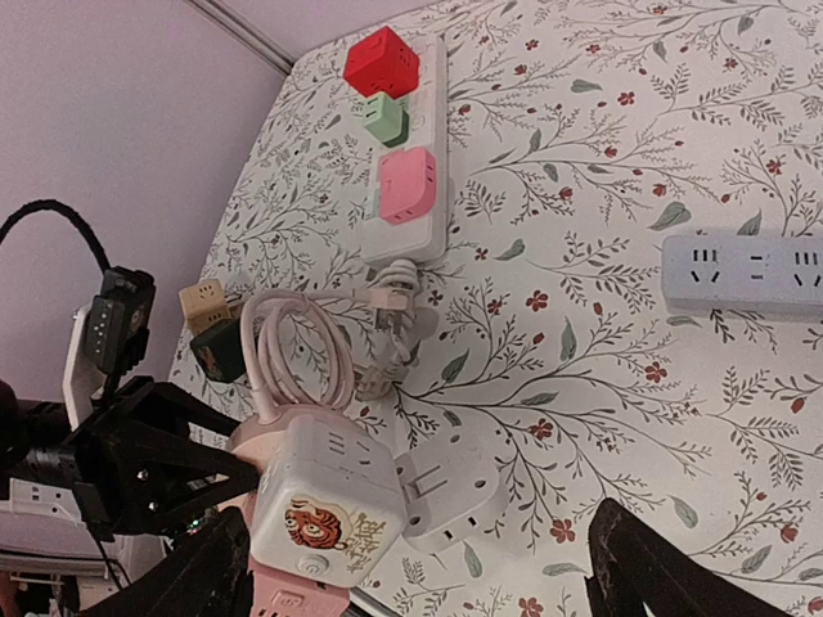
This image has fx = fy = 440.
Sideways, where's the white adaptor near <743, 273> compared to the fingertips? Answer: Right by 0.202 m
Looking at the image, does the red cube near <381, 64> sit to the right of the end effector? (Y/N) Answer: N
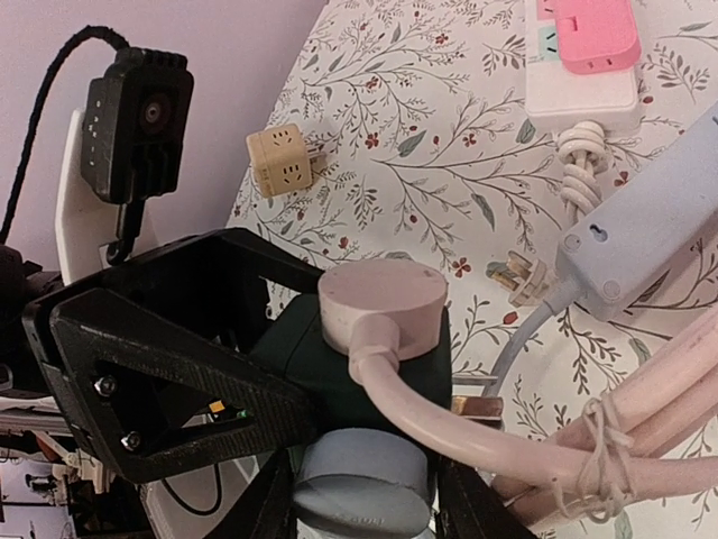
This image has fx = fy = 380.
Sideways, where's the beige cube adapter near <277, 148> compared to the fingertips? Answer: Left by 0.084 m
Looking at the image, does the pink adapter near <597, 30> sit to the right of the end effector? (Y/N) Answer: Y
